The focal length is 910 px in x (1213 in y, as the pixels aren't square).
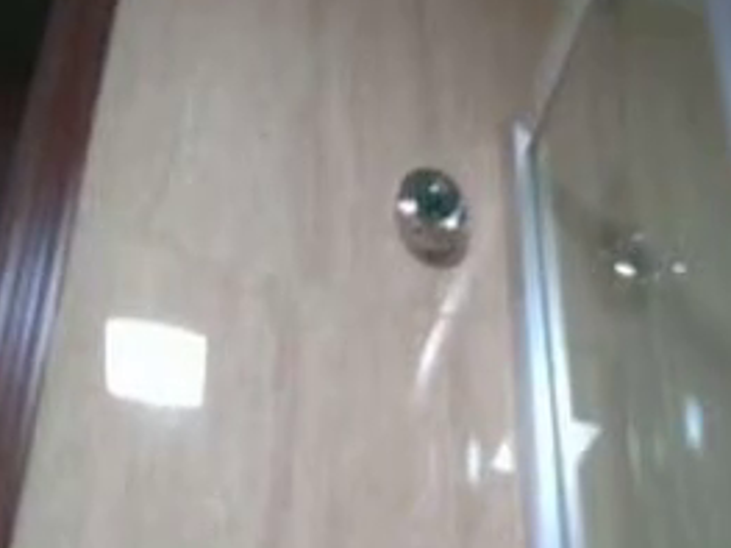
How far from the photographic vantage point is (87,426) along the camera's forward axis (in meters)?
0.907

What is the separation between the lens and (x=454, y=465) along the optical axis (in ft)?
3.213

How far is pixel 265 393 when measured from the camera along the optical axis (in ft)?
3.185

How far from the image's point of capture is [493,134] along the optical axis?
4.080 ft

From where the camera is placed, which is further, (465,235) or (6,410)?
(465,235)

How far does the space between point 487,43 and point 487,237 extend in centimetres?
27.9

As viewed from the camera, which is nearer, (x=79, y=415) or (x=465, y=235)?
(x=79, y=415)

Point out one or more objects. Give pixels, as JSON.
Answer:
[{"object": "shower glass", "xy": [682, 546]}]

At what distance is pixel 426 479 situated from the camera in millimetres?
964

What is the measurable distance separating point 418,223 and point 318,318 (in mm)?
164

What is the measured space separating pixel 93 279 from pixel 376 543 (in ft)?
1.207

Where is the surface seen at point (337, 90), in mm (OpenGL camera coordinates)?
(-33, 176, -1211)

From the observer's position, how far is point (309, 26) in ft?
4.117

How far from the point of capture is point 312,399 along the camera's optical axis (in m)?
0.980

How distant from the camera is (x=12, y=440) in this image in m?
0.867

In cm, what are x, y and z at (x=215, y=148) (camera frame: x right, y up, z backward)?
(-17.5, 10.8, -111.4)

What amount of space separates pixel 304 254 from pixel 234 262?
0.269 ft
